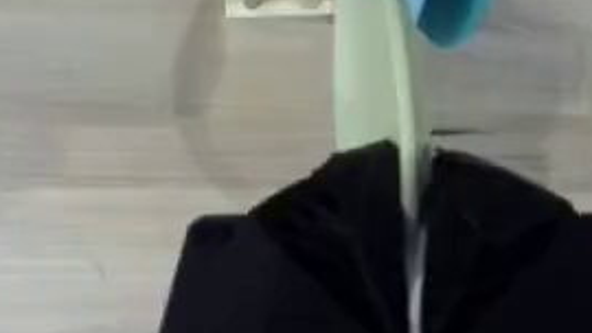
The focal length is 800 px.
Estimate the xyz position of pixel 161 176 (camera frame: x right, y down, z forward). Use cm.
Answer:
(-7.0, 0.5, 43.8)

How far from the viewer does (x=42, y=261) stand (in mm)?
444

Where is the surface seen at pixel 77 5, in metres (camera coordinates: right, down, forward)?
(-0.108, -0.082, 0.418)

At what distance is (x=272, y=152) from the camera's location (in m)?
0.439

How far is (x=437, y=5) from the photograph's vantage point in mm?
346

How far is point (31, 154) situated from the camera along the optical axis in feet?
1.418

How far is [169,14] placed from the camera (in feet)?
1.381

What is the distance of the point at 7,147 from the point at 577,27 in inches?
12.22

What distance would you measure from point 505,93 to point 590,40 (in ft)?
0.191

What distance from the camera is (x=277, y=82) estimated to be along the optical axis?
1.414 ft

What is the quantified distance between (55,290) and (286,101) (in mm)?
156

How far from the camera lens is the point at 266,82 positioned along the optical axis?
1.413 feet

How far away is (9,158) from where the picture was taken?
0.432 metres

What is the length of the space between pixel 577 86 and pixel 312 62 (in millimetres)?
152

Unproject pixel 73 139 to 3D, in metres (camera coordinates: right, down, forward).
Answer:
(-0.113, -0.015, 0.432)

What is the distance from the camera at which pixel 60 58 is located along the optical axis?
423 millimetres

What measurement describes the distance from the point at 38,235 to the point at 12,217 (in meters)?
0.016

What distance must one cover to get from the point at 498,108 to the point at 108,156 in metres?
0.211
